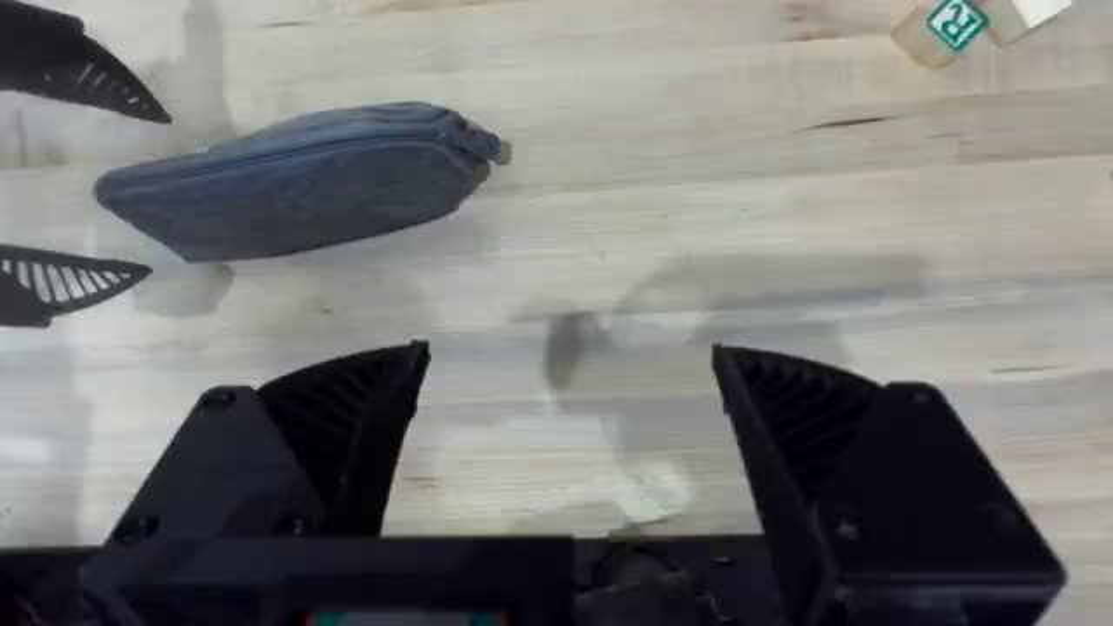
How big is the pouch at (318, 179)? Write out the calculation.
Real span ≈ 24.3 cm
Endpoints: (126, 219), (501, 142)
Span in the image = √((501 - 126)² + (219 - 142)²) = 383 px
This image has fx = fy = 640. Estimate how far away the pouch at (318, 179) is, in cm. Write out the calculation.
Distance = focal length × real span / span in the image = 640 × 24.3 / 383 = 40.6 cm
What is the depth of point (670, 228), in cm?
44.5
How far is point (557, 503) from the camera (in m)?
0.450
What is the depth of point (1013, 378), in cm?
42.7
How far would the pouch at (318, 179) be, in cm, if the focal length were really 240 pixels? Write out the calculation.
Distance = focal length × real span / span in the image = 240 × 24.3 / 383 = 15.2 cm
